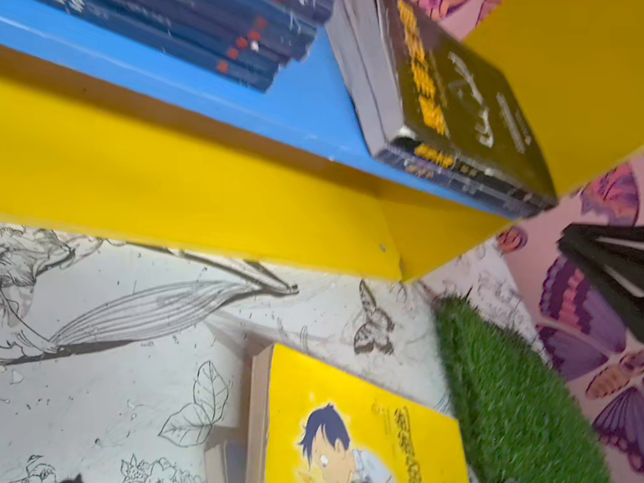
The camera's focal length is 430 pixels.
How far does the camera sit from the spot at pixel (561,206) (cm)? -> About 81.1 cm.
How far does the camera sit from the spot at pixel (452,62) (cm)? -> About 40.1 cm.
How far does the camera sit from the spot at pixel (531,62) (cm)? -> About 48.6 cm.
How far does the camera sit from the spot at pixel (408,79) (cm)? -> About 32.9 cm.
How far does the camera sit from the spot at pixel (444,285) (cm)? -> About 61.6 cm.
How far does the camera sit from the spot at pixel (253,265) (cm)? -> About 39.5 cm.
